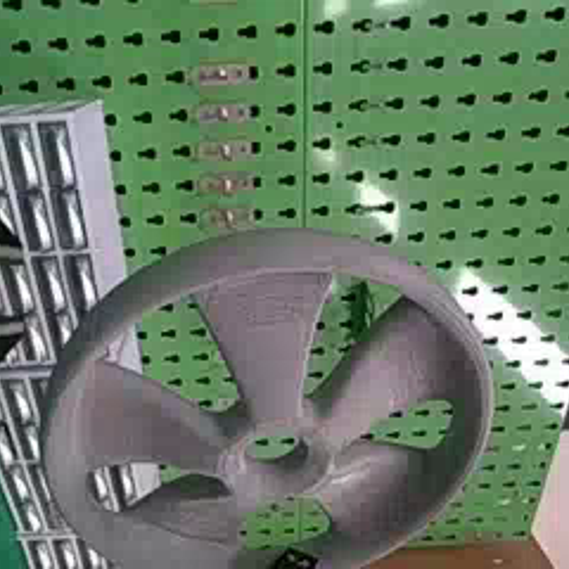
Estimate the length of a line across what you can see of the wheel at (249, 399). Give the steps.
Real size: about 27.5 cm
Opposite edges: (48, 399), (491, 399)
Size in the image = 491 - 48 = 443 px
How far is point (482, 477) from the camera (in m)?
1.008
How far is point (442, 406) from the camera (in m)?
0.929
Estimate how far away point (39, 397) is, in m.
0.720
